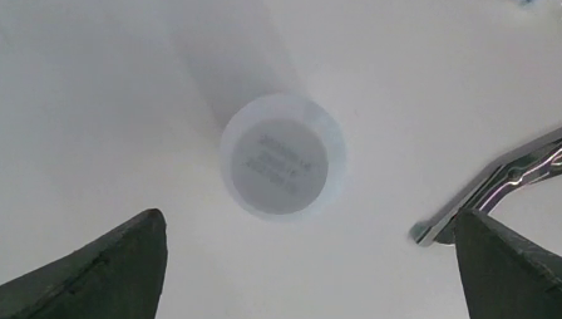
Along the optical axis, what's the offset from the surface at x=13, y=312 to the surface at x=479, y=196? 16.7 cm
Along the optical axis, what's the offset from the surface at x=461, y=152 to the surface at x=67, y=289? -15.9 cm
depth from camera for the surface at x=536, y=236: 25.4 cm
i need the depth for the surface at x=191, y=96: 25.7 cm
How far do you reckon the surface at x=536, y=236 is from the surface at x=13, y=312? 23.6 cm
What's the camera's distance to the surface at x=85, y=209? 26.1 cm
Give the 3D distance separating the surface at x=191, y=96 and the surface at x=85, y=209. 7.3 cm
